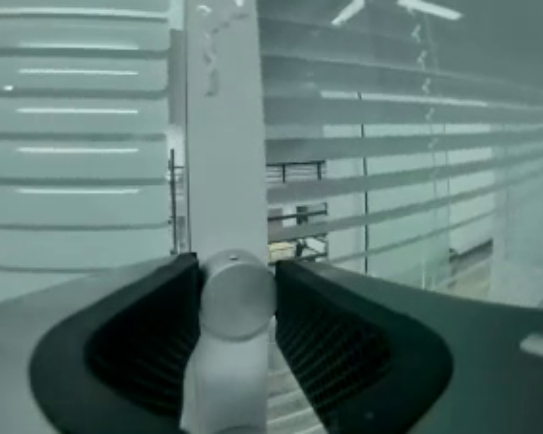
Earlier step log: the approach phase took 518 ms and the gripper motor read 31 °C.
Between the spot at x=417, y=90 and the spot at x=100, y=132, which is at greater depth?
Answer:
The spot at x=417, y=90
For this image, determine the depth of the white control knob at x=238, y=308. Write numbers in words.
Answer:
Twelve centimetres
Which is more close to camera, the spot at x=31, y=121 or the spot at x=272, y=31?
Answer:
The spot at x=31, y=121
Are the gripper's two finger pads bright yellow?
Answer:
No, they are black.
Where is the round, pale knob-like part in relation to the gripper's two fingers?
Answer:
The round, pale part is between the tips of the gripper's two fingers.
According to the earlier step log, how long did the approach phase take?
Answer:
The approach phase took 518 ms.
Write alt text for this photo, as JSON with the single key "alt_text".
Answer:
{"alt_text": "A gripper's two dark fingers on either side of a round, pale part, in front of a white upright frame with horizontal blinds on both sides."}
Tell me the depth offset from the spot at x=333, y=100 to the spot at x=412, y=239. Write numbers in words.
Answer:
Five centimetres
